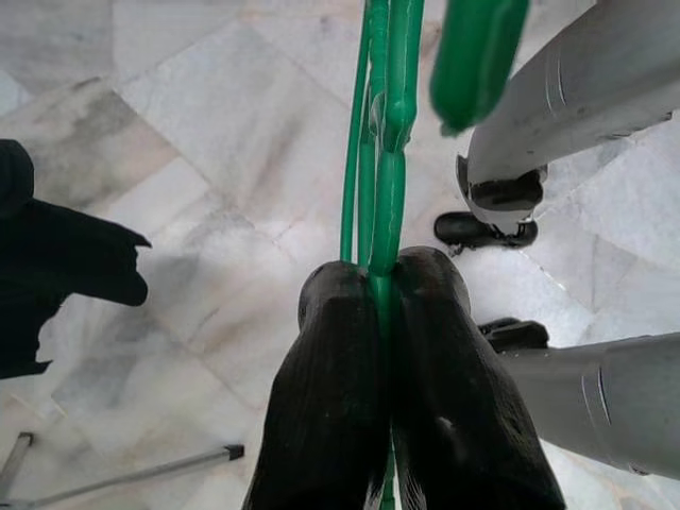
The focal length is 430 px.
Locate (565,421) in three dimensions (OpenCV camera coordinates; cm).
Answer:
(16.1, 12.1, 31.7)

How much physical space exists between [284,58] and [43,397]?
891 millimetres

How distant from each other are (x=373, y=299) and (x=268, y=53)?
3.243 ft

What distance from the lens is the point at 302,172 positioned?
89.2 cm

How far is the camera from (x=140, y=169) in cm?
94.4

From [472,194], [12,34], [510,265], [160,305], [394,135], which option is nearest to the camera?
[394,135]

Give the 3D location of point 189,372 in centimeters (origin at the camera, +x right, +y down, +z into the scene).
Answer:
(-31.8, 23.7, 87.6)

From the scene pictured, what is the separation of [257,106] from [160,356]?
563 millimetres

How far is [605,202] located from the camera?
0.79 m

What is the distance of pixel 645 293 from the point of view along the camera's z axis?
0.77 metres

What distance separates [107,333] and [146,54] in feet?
2.06

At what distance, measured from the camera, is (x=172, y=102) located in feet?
3.13

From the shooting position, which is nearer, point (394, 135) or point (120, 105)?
point (394, 135)

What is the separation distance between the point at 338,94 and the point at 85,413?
33.60 inches

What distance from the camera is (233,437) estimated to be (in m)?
0.85

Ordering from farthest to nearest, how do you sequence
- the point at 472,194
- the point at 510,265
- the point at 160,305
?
the point at 160,305 → the point at 510,265 → the point at 472,194

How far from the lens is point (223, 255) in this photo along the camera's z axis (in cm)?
89.2

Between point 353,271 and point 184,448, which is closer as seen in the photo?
point 353,271

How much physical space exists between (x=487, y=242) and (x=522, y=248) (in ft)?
0.22

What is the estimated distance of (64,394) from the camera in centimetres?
90.9

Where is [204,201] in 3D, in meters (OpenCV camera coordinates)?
(-0.299, -0.116, 0.914)

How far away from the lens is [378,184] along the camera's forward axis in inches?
3.11

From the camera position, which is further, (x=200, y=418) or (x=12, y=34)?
(x=12, y=34)
